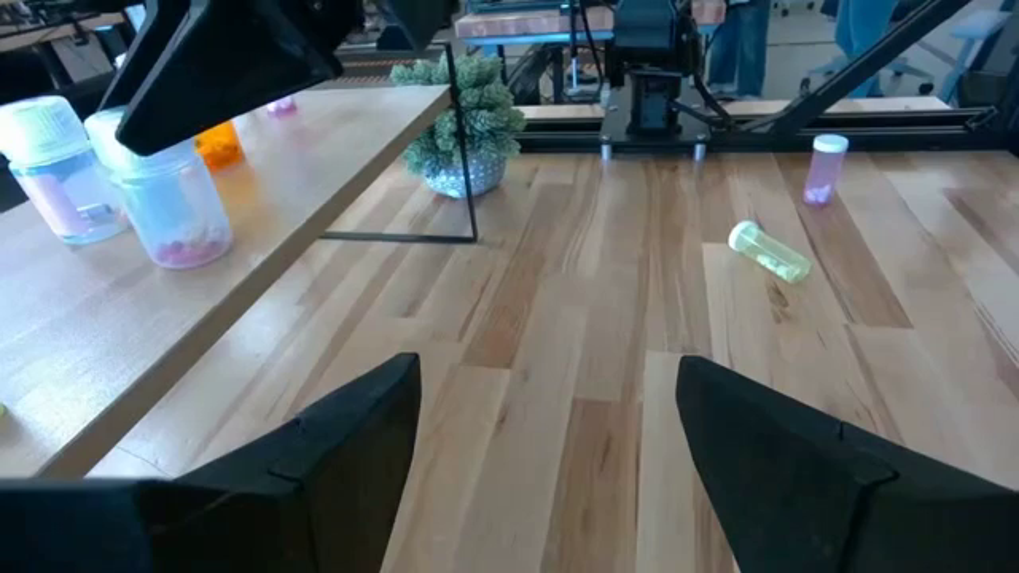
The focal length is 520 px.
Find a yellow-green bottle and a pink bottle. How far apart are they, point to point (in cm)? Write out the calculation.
Yellow-green bottle: pixel (752, 241), depth ≈ 42.4 cm
Pink bottle: pixel (830, 144), depth ≈ 45.7 cm
Offset across the image ≈ 12.5 cm
Depth offset = 45.7 − 42.4 = 3.3 cm
Straight-line distance = √(offset across the image² + depth offset²) = √(12.5² + 3.3²) = 12.9 cm
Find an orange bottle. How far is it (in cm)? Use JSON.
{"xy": [217, 142], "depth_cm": 31.1}
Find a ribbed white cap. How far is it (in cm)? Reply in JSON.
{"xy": [118, 158], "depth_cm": 20.0}
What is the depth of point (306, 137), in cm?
34.4
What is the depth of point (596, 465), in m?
0.289
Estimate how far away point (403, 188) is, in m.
0.614
